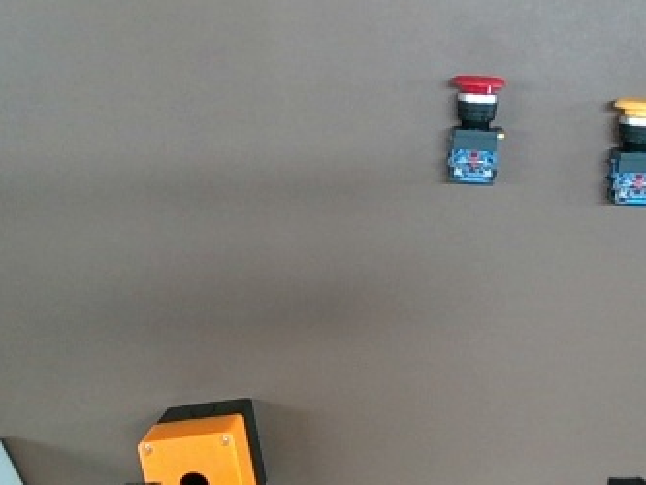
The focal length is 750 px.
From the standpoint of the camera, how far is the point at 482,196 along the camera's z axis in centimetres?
56.4

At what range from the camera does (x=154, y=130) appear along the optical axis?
59.1 centimetres

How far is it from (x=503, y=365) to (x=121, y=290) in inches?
12.12

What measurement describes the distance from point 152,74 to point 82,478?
0.34 meters

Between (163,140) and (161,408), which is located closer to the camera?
(163,140)

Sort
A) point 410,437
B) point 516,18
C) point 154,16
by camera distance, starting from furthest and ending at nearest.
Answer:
point 410,437 → point 154,16 → point 516,18

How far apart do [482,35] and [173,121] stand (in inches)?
9.46

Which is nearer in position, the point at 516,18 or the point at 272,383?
the point at 516,18

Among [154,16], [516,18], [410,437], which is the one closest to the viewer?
[516,18]

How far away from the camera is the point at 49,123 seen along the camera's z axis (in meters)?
0.60

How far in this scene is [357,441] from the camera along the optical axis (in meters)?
0.62

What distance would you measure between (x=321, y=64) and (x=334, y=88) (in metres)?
0.02

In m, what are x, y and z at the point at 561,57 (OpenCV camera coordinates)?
(0.176, -0.138, 0.534)

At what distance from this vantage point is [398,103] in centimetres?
55.9

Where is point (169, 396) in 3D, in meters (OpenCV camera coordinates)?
(-0.121, 0.124, 0.633)

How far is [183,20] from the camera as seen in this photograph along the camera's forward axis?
1.870ft

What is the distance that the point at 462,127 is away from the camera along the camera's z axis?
53.8cm

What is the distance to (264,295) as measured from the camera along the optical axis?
0.60m

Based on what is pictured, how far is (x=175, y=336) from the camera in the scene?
2.041ft

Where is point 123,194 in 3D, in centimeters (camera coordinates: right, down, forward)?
(-15.1, -3.7, 60.4)

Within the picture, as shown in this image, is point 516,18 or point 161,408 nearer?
point 516,18

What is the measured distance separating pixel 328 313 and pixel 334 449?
4.54 inches

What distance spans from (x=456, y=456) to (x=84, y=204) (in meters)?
0.36
